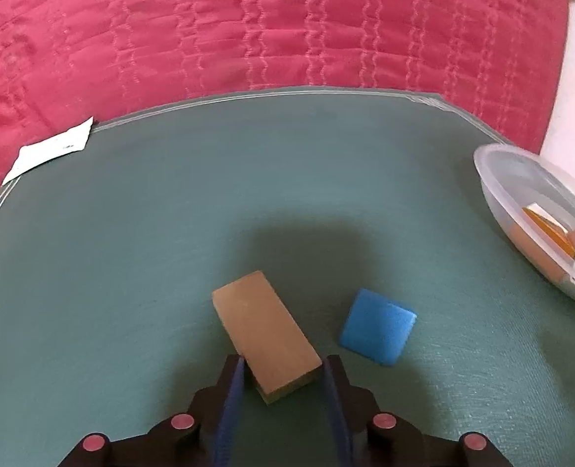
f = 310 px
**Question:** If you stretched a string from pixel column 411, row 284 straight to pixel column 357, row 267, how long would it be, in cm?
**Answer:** 3.4 cm

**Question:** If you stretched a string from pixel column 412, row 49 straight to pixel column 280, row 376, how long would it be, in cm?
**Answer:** 59.6 cm

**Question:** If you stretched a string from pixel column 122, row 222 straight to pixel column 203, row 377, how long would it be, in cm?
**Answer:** 14.2 cm

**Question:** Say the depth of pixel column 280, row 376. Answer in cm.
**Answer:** 10.9 cm

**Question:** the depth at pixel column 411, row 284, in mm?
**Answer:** 166 mm

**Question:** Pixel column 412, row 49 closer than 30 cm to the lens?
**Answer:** no

